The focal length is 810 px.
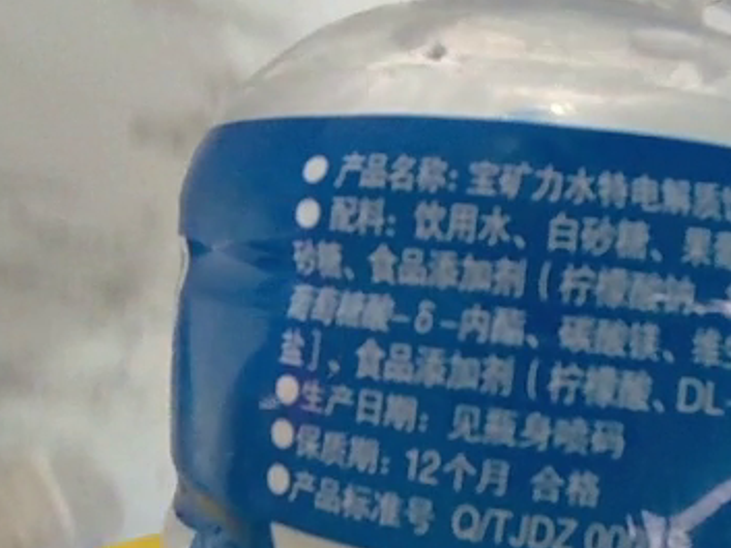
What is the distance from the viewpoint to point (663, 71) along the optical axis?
63 millimetres

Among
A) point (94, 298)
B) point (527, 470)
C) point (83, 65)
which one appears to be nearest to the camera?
point (527, 470)

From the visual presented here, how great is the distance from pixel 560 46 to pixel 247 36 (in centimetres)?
44.1

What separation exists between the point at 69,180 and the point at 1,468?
15.7cm

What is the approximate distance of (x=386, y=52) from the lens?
0.07 metres

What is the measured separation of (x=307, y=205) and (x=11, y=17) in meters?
0.42

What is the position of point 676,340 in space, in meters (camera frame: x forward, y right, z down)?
(0.054, 0.022, 0.005)

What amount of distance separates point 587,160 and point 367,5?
1.659 feet

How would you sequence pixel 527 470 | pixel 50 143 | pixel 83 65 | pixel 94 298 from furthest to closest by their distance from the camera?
1. pixel 83 65
2. pixel 50 143
3. pixel 94 298
4. pixel 527 470

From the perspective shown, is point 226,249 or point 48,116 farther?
point 48,116

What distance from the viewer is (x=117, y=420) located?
35.1cm

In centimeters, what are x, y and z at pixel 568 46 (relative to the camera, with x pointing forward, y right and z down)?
(6.6, 1.7, -1.9)

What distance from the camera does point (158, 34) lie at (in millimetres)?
459

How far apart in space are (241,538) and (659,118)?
4.5cm

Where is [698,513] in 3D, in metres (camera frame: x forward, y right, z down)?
(0.053, 0.023, 0.017)

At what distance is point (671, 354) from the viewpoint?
54 millimetres

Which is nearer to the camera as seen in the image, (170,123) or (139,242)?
(139,242)

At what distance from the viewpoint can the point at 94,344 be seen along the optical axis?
0.36 metres

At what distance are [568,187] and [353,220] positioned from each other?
0.02 metres

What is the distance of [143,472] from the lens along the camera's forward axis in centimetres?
34.5

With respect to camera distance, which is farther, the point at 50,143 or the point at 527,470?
the point at 50,143

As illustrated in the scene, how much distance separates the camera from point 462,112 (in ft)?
0.20

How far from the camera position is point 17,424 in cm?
33.7
